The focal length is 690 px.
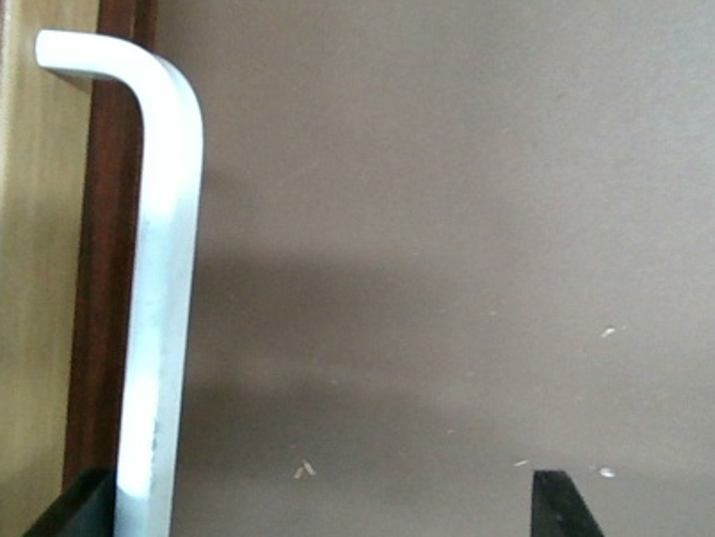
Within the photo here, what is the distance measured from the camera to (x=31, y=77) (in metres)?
0.14

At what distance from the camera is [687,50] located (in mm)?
246

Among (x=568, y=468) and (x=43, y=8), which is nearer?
(x=43, y=8)

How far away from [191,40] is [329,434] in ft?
0.58

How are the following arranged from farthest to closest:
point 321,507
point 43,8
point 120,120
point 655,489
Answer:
point 321,507
point 655,489
point 120,120
point 43,8

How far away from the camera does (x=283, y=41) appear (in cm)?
28.0

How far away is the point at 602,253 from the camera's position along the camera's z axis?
259mm

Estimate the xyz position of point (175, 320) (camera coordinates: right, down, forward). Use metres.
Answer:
(-0.035, 0.010, 0.135)

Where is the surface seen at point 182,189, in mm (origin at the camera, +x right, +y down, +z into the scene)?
(-33, -15, 131)

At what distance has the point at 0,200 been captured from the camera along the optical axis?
135 millimetres

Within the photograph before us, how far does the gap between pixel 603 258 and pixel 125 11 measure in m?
0.18

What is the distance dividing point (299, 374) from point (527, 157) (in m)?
0.13

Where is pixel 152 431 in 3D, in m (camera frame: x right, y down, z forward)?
(-0.040, 0.032, 0.137)

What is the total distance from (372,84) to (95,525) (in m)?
0.19

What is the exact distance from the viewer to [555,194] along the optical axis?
0.26 meters

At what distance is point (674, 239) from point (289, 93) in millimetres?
161

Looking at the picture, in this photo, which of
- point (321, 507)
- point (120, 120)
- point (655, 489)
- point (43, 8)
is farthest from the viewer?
point (321, 507)

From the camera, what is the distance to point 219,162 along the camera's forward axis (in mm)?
291

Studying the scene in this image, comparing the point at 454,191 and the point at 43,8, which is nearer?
the point at 43,8

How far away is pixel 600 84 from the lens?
0.832 feet

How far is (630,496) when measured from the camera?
26.4 centimetres

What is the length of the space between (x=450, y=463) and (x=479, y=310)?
63 mm

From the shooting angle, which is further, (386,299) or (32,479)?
(386,299)
